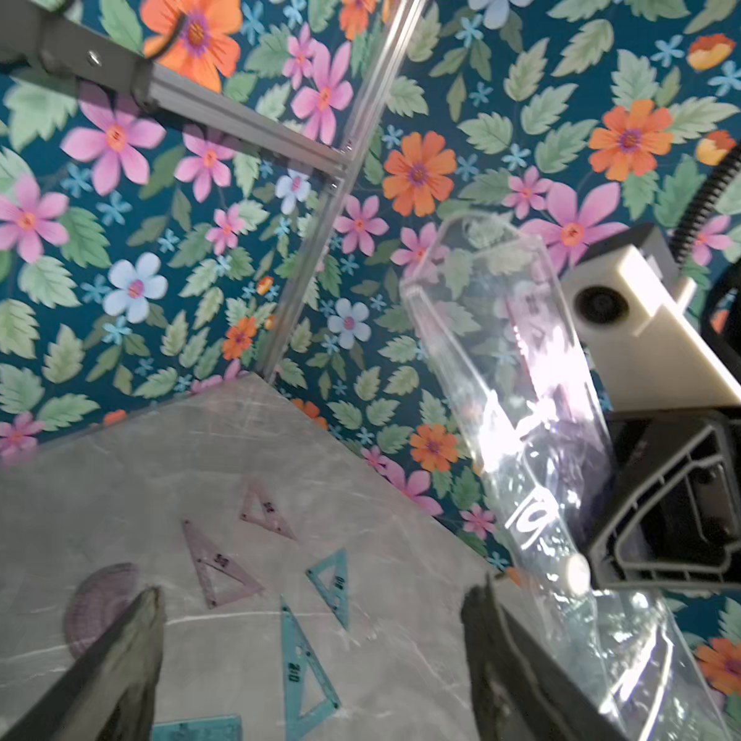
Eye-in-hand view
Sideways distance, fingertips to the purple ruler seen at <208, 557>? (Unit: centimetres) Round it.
Left by 13 cm
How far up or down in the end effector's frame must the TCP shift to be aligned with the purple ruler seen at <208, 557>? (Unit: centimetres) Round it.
Down by 31 cm
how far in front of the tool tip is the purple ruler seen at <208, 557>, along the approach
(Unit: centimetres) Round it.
28 cm
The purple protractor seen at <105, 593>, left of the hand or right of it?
Left
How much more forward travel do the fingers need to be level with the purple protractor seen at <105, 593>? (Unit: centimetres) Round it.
20 cm
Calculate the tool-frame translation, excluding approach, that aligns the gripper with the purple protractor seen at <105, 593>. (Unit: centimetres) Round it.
Left by 21 cm, then down by 27 cm
